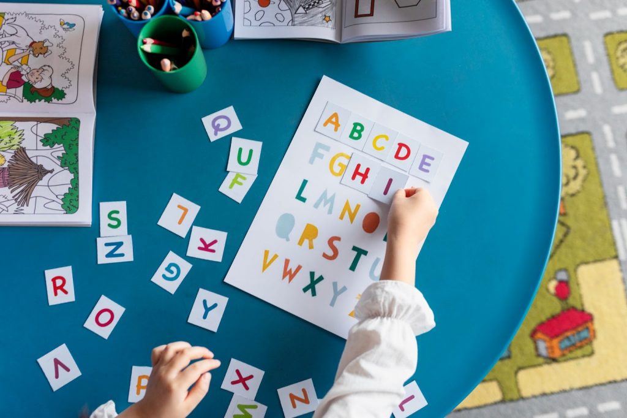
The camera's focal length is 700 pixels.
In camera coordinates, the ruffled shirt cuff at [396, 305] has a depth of 806 mm.
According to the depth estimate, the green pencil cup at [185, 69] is 832 mm from the camera.
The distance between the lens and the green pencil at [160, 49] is 832 mm.
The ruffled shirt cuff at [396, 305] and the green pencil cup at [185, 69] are 373 mm apart.
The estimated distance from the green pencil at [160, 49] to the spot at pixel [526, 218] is 491 mm.
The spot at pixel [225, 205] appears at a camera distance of 876 mm.
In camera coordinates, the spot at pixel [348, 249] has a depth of 866 mm.
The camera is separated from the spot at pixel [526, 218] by 869 mm.
